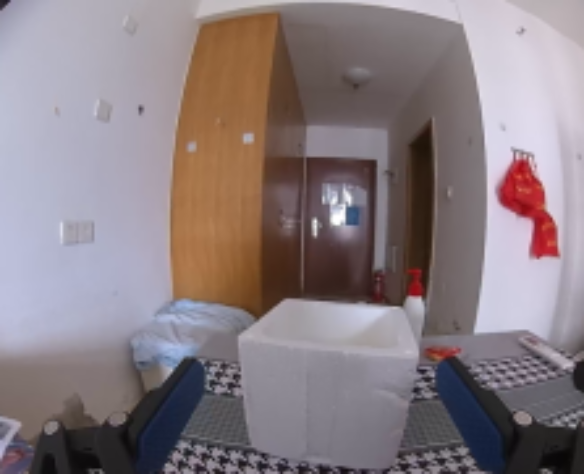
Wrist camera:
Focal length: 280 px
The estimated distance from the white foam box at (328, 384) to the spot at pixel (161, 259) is 1.52 m.
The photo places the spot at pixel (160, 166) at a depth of 1.48 m.
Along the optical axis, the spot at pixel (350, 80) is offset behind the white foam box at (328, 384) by 2.26 m.
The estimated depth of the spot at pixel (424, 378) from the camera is 0.43 m.
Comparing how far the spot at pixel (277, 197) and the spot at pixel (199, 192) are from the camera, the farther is the spot at pixel (277, 197).
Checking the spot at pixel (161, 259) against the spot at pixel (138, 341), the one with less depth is the spot at pixel (138, 341).
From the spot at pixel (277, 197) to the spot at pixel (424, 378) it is 1.74 m.
